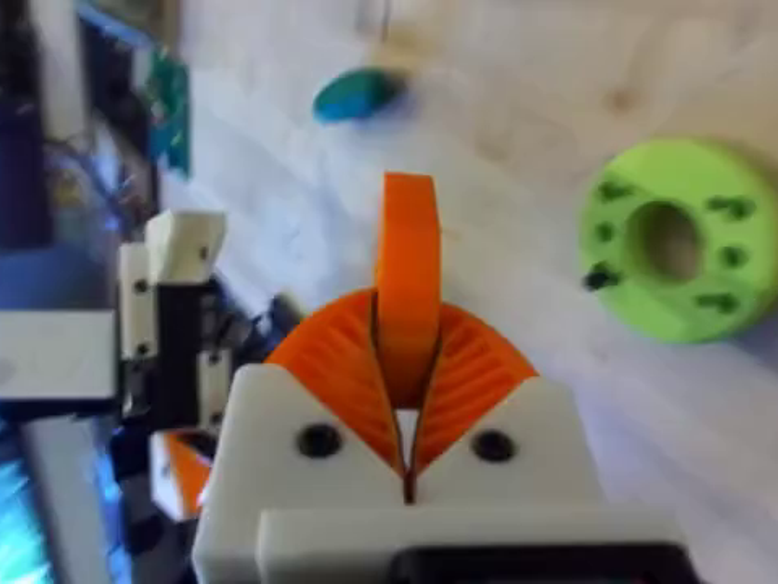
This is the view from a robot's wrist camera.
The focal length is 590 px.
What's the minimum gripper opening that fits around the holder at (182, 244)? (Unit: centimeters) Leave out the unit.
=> 4.6
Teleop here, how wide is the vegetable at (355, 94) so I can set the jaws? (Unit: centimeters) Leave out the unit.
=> 3.4
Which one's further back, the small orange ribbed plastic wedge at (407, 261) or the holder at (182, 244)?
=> holder
